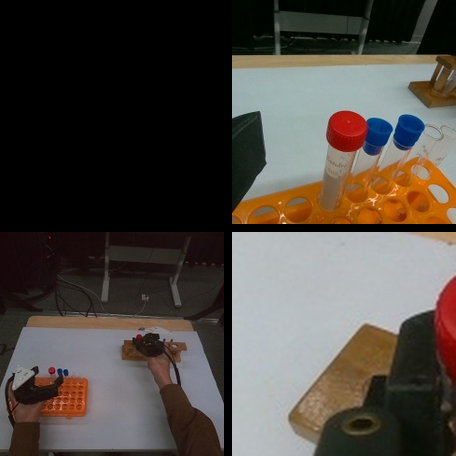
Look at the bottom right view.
Checking: how far is the spot at pixel x=341, y=413 from the spot at pixel x=331, y=350, in millimeters? Roughly is fine. Leave out the unit.
177
Say how far the spot at pixel x=389, y=326 is from the spot at pixel x=391, y=418. I need it in millimeters. Roughly is fine. Leave out the unit.
183
Need the closer of the spot at pixel x=331, y=350 and the spot at pixel x=391, y=418 to the camera.
spot at pixel x=391, y=418
